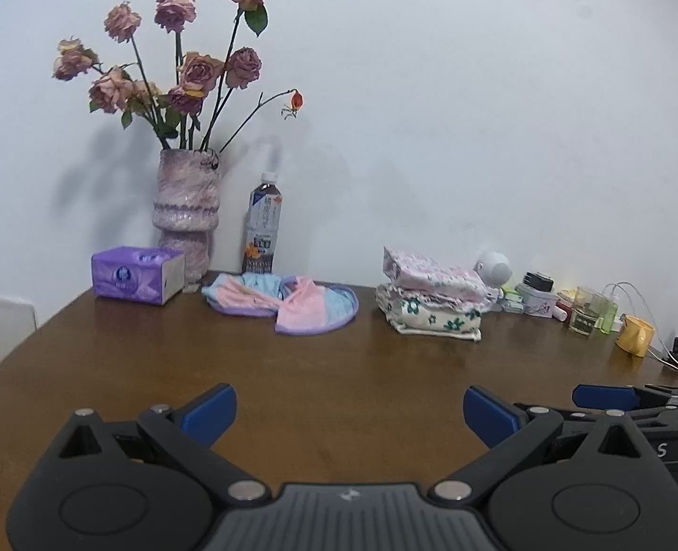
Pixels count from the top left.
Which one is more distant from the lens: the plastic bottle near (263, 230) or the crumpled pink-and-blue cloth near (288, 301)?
plastic bottle
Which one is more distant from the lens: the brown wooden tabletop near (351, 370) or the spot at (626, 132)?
spot at (626, 132)
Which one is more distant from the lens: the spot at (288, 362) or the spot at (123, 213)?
spot at (123, 213)
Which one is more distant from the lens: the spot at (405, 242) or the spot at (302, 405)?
spot at (405, 242)
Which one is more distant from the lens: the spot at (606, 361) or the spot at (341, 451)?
spot at (606, 361)
